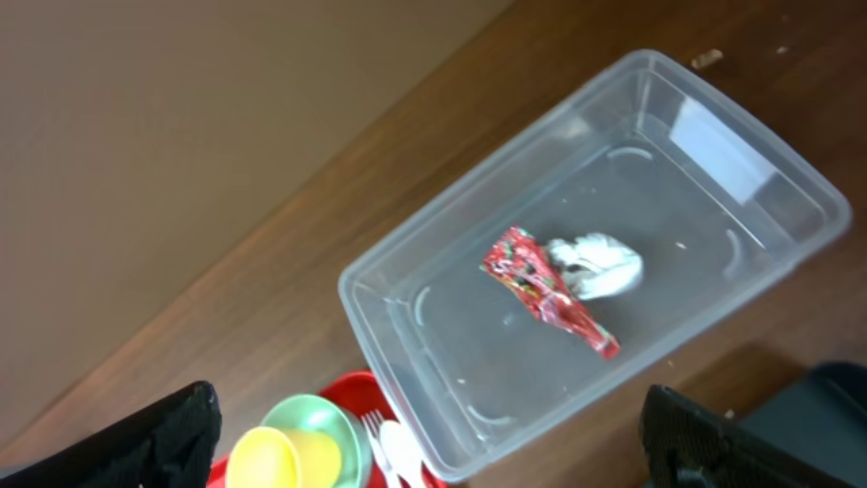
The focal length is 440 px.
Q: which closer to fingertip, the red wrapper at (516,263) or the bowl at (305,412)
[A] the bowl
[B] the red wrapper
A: B
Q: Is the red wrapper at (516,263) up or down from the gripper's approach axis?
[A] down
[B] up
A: A
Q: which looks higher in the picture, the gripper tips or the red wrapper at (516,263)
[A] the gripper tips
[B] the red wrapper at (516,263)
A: B
